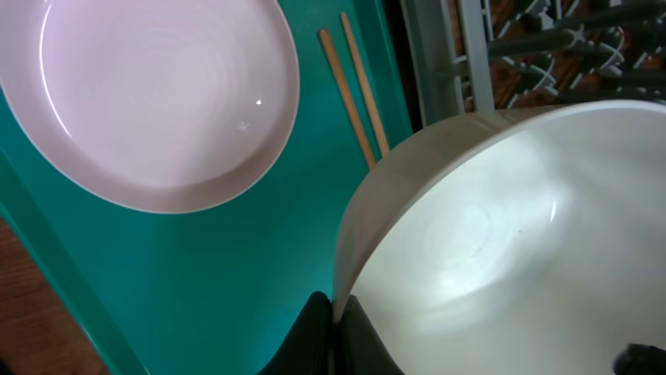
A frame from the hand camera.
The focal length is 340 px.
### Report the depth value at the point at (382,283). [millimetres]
About 129 millimetres.

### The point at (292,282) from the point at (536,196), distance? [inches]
About 8.8 inches.

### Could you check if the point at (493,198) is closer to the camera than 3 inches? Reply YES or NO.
NO.

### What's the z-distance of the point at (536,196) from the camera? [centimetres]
About 12.4 centimetres.

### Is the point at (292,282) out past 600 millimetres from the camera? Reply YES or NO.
NO.

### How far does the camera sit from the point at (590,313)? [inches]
About 5.1 inches.

